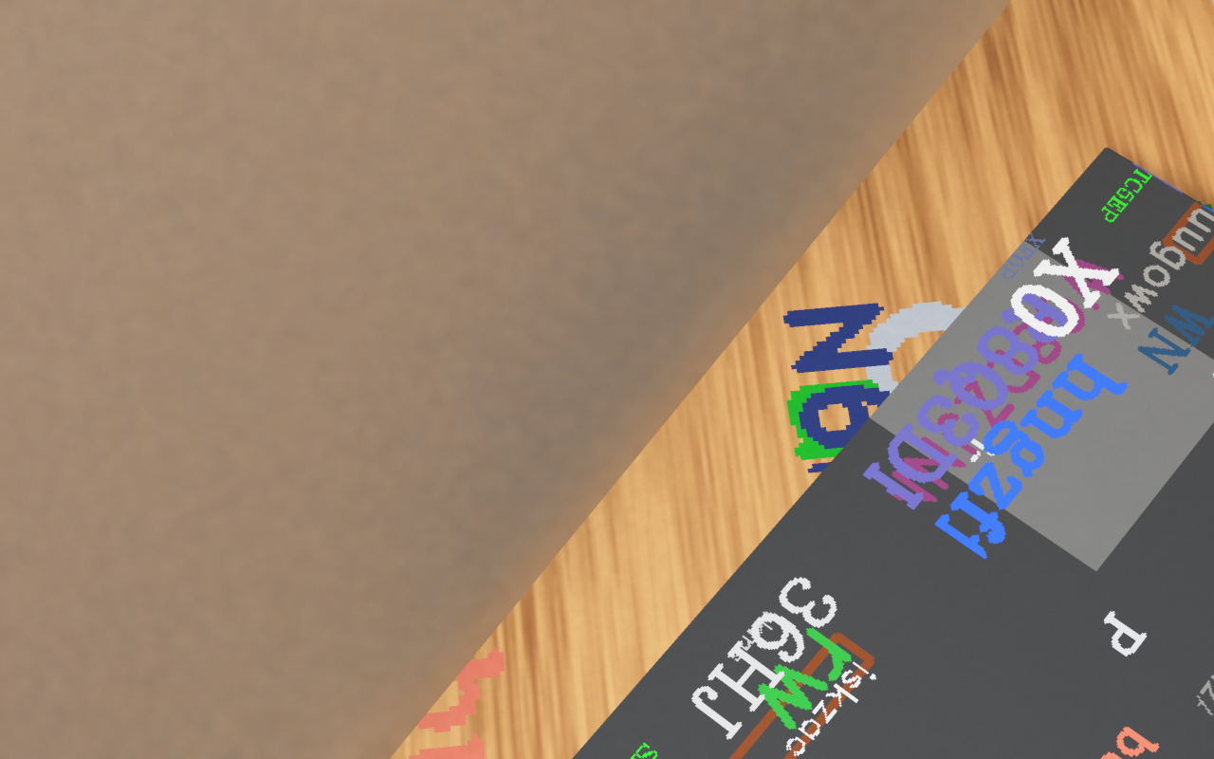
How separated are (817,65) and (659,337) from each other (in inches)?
1.77

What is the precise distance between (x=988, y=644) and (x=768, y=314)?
7.3 cm

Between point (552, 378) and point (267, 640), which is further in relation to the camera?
point (552, 378)

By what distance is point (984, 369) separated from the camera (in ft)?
1.100

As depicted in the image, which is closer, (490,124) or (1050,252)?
(490,124)

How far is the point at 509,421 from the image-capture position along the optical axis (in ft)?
0.959

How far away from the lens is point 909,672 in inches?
12.24

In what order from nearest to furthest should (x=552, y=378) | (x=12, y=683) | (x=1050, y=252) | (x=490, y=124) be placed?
(x=12, y=683), (x=490, y=124), (x=552, y=378), (x=1050, y=252)

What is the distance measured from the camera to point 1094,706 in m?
0.308

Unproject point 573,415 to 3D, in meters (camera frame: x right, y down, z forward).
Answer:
(-0.005, 0.005, 0.312)

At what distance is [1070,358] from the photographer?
33.6 centimetres

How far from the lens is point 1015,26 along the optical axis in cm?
39.0

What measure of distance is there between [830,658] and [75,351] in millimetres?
148

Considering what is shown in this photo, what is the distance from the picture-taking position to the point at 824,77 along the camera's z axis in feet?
1.074

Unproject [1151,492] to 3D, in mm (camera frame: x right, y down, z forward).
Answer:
(79, 16, 324)

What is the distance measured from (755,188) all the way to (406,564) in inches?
3.16

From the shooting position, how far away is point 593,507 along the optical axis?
34.3 cm

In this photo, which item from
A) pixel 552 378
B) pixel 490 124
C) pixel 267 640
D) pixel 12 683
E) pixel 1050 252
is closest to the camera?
pixel 12 683

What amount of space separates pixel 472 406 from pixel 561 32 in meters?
0.056

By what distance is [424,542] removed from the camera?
289mm

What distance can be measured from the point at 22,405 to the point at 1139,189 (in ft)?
0.692

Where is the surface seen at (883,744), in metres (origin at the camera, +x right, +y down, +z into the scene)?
(0.038, 0.050, 0.306)
